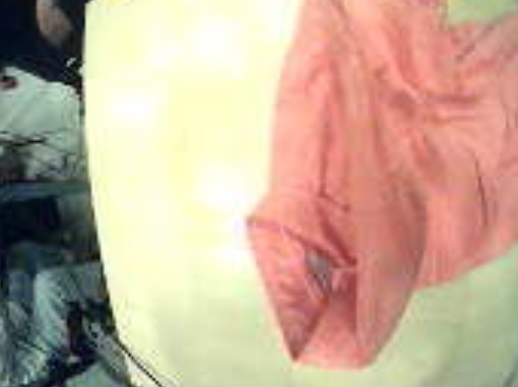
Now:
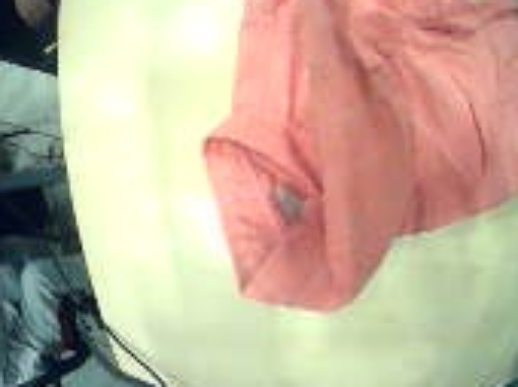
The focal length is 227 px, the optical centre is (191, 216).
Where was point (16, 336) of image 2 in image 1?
[25, 338]
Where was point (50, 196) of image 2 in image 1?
[62, 205]
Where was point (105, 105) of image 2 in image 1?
[137, 155]
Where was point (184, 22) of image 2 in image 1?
[217, 88]
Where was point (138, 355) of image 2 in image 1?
[155, 375]
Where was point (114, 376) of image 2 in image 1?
[116, 382]
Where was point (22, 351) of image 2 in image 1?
[30, 353]
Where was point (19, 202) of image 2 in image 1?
[32, 209]
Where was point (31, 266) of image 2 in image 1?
[44, 273]
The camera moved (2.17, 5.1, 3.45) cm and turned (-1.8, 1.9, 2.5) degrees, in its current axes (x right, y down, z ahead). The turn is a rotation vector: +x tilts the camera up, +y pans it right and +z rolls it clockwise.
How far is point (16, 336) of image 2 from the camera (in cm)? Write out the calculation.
Match in image 1: (25, 338)
Lens distortion: too large to triangulate
Depth by eye ≈ 84.9 cm
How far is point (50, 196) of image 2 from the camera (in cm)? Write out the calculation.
Match in image 1: (62, 205)
Lens distortion: too large to triangulate
Depth by eye ≈ 163.5 cm
